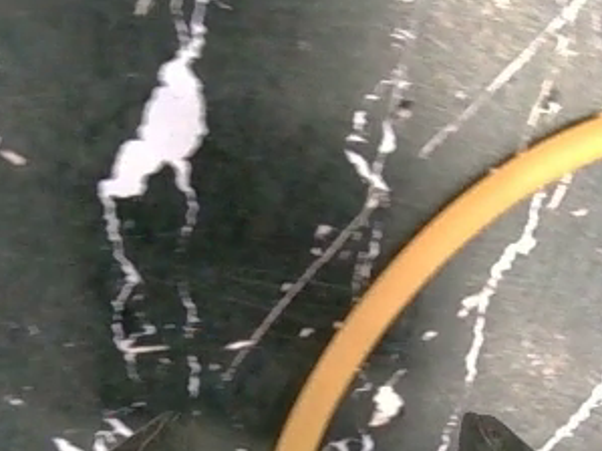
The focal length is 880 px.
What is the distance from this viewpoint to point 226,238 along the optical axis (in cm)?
16.7

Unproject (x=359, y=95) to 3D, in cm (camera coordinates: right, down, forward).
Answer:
(1.1, -2.3, 16.0)

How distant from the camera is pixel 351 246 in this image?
0.167 m

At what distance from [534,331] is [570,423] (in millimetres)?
23

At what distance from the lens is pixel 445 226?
0.163 m

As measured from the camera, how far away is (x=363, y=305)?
0.546ft

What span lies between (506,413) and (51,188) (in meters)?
0.099

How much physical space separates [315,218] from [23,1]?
6.2 centimetres

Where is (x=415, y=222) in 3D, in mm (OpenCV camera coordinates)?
(22, 0, 166)

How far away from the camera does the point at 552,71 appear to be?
0.520 feet

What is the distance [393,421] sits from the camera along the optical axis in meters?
0.176

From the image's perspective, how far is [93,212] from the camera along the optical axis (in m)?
0.167

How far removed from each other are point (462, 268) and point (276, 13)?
2.27 inches

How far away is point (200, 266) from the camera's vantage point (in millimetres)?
169

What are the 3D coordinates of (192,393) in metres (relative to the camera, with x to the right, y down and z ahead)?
(-0.022, 0.034, 0.175)

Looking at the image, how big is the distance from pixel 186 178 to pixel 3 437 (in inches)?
2.62

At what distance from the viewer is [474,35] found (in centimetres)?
15.7

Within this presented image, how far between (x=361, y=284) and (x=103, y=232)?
0.050 meters
